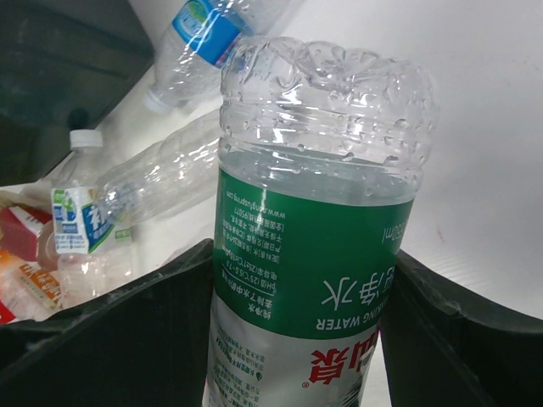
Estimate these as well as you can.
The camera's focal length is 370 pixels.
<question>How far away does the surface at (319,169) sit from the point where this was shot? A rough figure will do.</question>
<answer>9 cm</answer>
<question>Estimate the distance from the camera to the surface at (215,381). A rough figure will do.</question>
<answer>12 cm</answer>
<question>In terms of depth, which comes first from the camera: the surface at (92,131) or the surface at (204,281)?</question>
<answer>The surface at (204,281)</answer>
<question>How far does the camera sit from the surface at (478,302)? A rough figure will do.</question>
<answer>8 cm</answer>
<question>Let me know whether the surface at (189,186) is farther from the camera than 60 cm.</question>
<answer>No</answer>
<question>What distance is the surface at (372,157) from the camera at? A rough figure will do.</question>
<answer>10 cm</answer>
